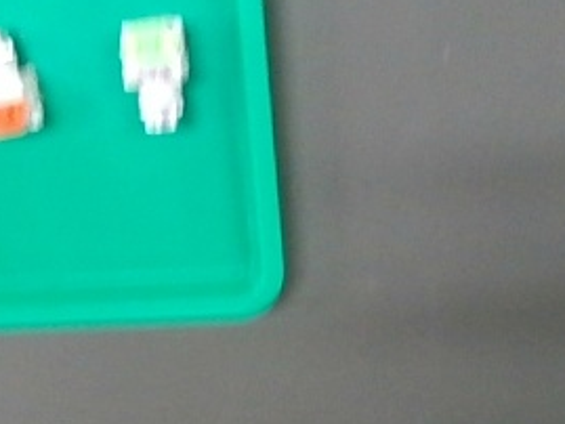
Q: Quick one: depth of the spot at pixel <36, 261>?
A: 59.1 centimeters
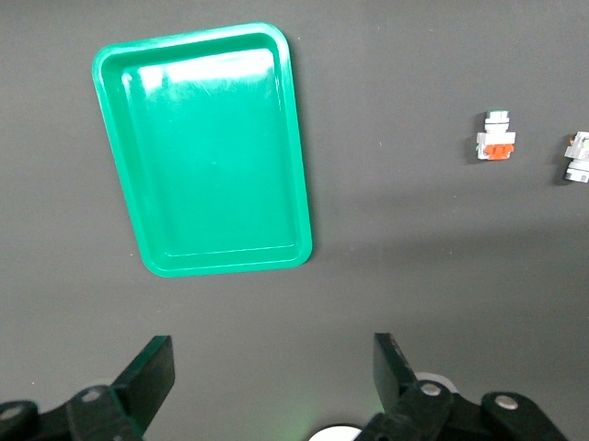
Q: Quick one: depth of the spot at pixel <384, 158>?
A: 50.3 centimeters
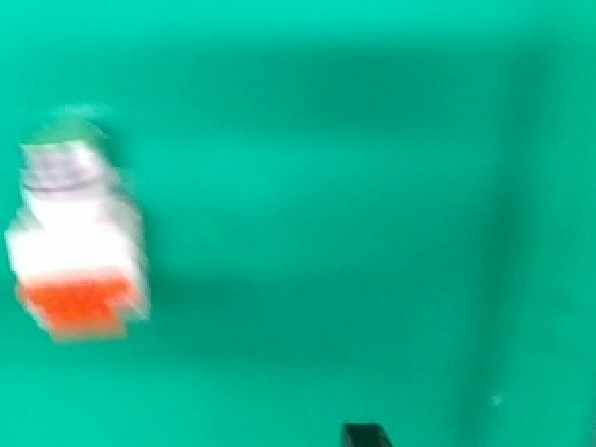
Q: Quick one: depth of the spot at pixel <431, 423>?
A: 30.6 centimeters
